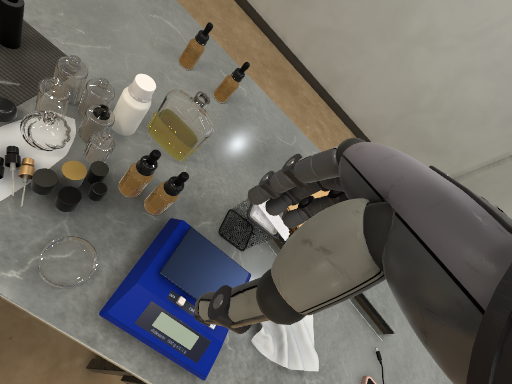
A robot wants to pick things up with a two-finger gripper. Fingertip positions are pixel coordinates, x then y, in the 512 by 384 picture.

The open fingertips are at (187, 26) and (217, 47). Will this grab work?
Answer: Yes

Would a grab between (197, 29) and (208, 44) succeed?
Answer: Yes

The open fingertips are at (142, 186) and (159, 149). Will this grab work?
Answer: Yes

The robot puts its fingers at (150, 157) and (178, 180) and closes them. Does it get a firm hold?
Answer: No

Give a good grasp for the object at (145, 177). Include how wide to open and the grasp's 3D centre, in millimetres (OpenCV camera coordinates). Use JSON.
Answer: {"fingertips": [[132, 153], [163, 176]], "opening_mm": 49, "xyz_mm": [-145, -37, 394]}

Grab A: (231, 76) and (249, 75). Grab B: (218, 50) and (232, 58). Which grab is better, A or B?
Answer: A

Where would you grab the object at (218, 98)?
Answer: [[232, 69], [246, 78]]

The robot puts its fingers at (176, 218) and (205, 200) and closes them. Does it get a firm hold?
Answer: No

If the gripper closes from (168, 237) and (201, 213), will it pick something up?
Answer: No

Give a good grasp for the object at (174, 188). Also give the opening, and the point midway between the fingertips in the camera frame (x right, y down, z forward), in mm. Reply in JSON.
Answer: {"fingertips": [[167, 175], [180, 197]], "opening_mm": 36, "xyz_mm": [-114, -8, 406]}

